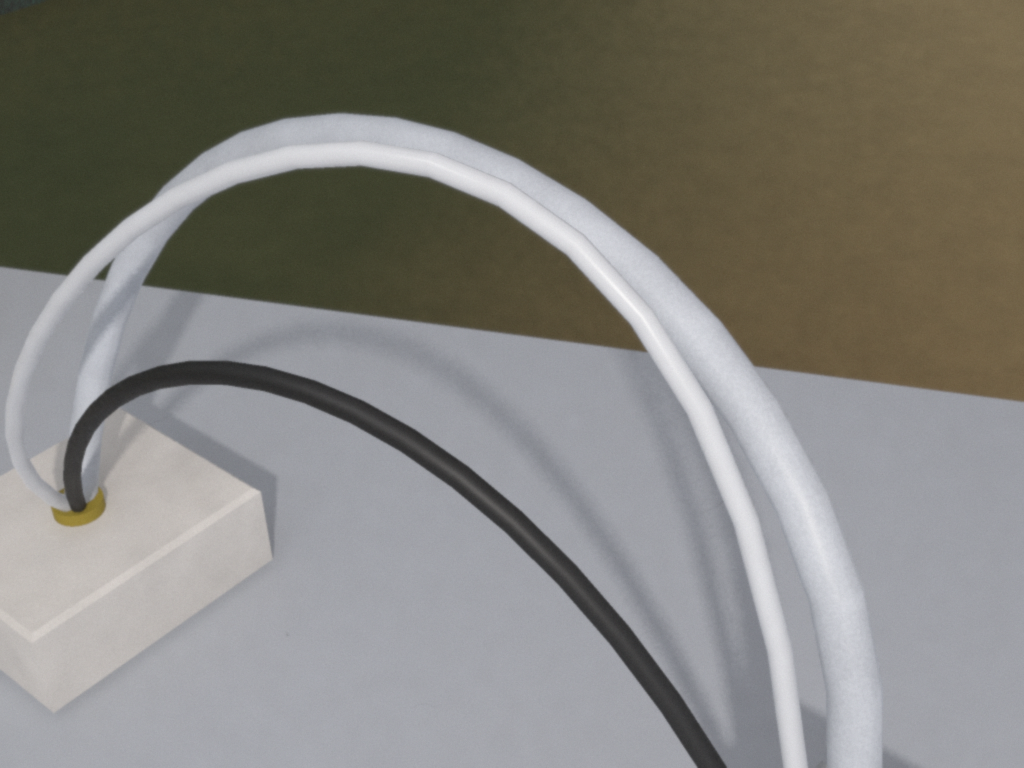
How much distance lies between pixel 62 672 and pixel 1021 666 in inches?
13.05

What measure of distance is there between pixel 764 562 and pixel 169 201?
16.6 centimetres

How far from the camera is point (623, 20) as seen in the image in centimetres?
313.8

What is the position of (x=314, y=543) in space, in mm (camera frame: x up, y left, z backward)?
(-63, 78, -573)

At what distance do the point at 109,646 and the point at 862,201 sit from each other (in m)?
2.100

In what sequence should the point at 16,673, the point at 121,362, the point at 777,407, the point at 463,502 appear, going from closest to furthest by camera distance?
the point at 777,407 → the point at 16,673 → the point at 463,502 → the point at 121,362

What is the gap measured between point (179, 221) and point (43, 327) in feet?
0.278

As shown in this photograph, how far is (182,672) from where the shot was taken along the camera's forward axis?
519 mm

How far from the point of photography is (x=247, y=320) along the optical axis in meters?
0.709

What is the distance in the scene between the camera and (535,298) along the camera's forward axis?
2.227m

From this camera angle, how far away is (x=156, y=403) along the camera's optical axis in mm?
654

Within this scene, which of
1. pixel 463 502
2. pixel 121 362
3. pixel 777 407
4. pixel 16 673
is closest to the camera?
pixel 777 407

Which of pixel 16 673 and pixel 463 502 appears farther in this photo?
pixel 463 502

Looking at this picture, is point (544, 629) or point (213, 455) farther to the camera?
point (213, 455)

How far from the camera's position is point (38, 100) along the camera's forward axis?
290.4 cm

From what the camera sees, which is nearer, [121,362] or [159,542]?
[159,542]

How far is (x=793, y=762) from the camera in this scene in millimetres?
331

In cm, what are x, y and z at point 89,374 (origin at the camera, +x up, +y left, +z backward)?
(0.3, 15.2, -52.3)

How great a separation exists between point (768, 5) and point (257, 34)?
1114mm

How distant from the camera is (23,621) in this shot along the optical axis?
489mm

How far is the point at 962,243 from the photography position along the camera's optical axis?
2316 millimetres

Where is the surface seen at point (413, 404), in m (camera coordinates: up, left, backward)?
(-0.009, 0.044, -0.647)

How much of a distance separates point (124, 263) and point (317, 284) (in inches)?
70.72
